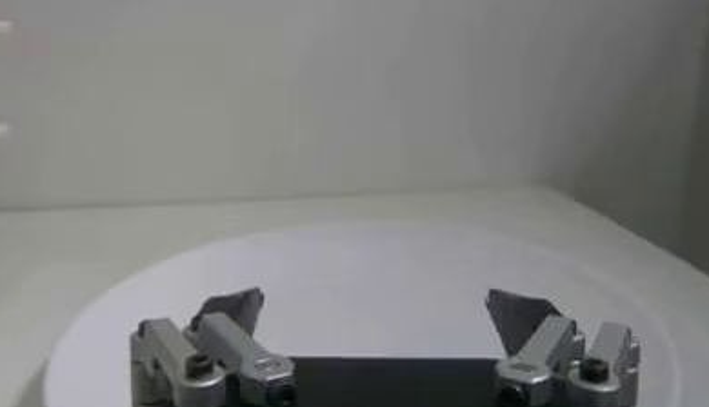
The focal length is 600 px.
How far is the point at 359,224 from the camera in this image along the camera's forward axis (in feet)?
1.577

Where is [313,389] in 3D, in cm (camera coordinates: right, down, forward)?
(-1.0, 4.7, 15.3)

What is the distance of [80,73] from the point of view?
0.613 metres

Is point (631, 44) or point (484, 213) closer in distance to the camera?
point (484, 213)

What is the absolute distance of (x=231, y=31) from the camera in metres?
0.618

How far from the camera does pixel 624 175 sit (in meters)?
0.728

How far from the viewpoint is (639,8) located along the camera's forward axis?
67.0cm

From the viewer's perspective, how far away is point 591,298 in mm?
366

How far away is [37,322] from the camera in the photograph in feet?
1.293

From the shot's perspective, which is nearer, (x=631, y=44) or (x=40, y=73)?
(x=40, y=73)

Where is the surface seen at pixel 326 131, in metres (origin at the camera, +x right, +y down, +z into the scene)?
(-0.032, -0.081, 0.665)

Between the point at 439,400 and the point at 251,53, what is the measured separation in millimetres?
540

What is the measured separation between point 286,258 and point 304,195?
0.239m

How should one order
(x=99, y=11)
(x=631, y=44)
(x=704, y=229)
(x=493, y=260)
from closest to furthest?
(x=493, y=260)
(x=99, y=11)
(x=631, y=44)
(x=704, y=229)

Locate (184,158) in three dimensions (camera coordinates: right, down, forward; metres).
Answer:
(-0.188, -0.050, 0.654)

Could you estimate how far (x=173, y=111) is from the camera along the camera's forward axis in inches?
25.07

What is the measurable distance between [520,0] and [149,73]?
1.356 feet

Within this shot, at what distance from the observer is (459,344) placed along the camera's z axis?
358 millimetres

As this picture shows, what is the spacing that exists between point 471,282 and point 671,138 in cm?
44.3

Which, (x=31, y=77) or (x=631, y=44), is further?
(x=631, y=44)

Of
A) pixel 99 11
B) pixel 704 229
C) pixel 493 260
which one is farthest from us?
pixel 704 229

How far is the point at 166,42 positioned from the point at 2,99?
0.181m

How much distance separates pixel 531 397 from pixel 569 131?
2.010 ft
